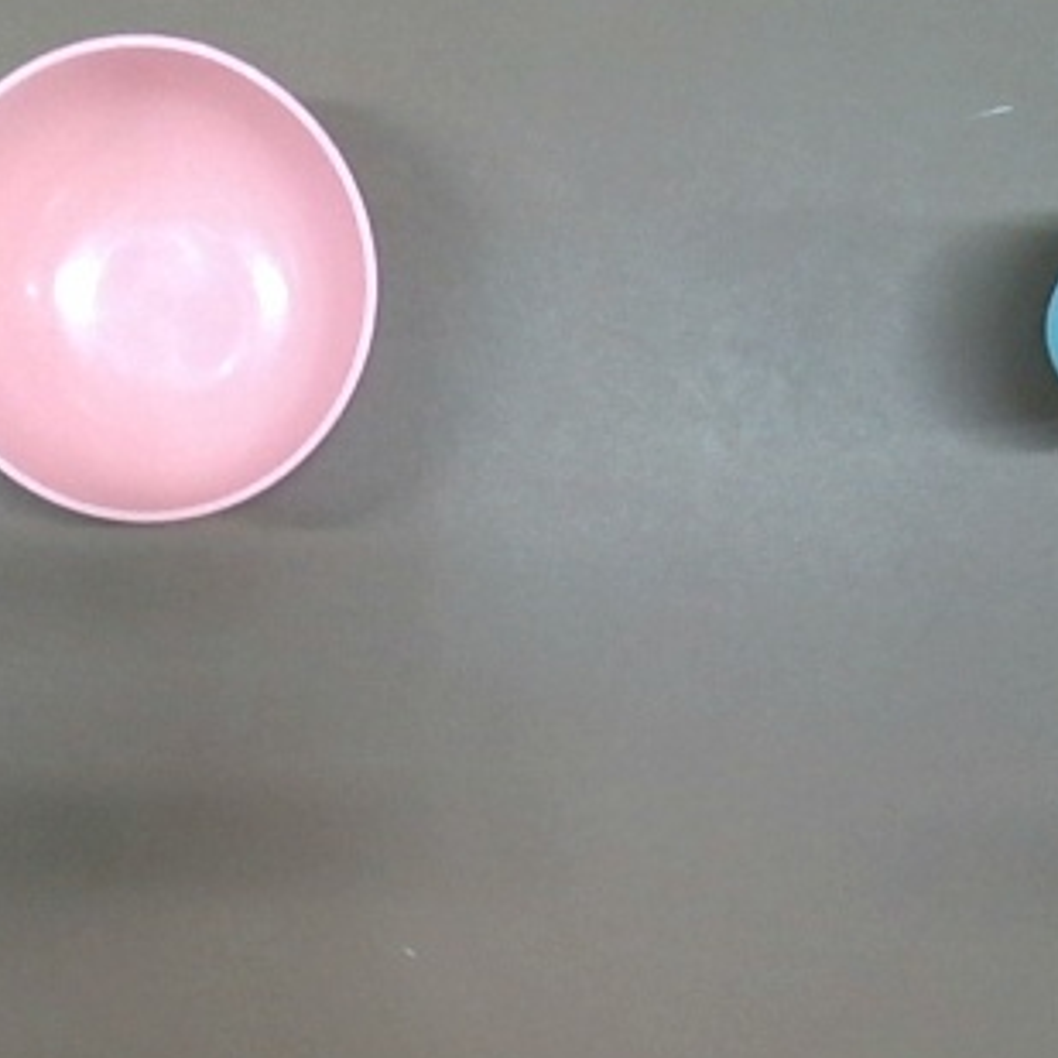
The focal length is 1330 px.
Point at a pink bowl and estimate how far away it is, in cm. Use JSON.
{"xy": [142, 237], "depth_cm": 41.4}
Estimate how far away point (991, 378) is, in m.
0.43
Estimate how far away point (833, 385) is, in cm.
43.3
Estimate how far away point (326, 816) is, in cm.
45.4
